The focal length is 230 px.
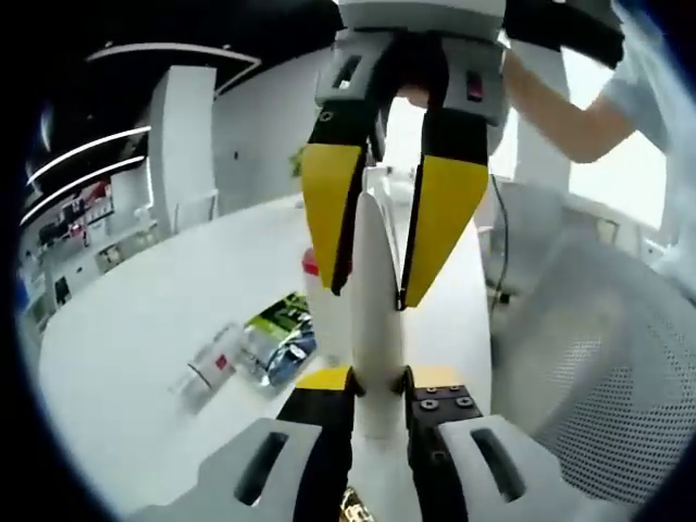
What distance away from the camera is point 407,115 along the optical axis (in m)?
1.815

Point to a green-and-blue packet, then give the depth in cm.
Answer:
(278, 337), 25.0 cm

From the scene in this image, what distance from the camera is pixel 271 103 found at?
2.021m

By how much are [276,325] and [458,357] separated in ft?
0.724

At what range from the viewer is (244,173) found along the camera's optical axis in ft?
8.028

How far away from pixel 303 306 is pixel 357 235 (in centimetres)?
26.0

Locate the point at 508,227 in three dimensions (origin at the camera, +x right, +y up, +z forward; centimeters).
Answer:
(90.0, 26.4, 131.2)

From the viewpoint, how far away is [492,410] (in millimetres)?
167

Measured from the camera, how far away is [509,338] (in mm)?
232

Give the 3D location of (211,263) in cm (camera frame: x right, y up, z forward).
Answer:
(-38.4, 1.0, 45.8)

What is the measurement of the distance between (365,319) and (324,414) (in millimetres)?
38

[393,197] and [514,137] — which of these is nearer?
[393,197]

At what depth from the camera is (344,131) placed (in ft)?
0.218

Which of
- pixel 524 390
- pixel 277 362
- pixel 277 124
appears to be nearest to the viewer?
pixel 524 390

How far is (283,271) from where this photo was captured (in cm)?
41.8

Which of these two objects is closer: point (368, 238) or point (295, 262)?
point (368, 238)

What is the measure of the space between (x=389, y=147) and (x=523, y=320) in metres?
2.136

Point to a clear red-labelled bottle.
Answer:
[208, 370]

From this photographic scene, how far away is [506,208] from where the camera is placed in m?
1.313
